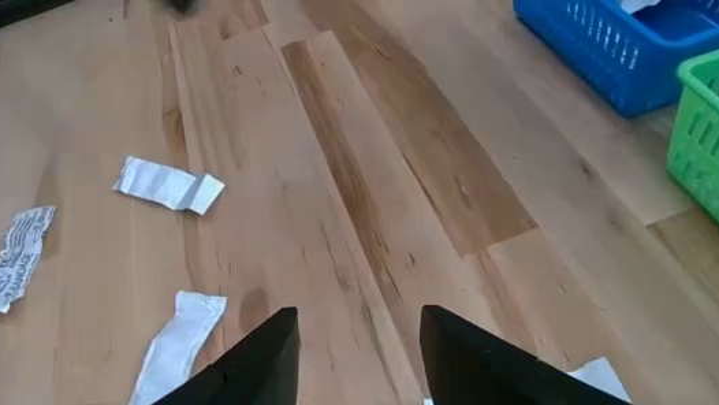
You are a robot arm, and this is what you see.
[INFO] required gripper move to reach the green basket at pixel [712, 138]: 15 cm right, 3 cm up, 10 cm forward.
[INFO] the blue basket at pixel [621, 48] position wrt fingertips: 14 cm right, 7 cm up, 15 cm forward.
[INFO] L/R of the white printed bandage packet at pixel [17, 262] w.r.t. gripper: Left.
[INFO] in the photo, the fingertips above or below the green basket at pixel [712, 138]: Below.
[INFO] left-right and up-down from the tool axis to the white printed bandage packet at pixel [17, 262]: 21 cm left, 5 cm down.
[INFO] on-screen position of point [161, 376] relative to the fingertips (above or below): Below.
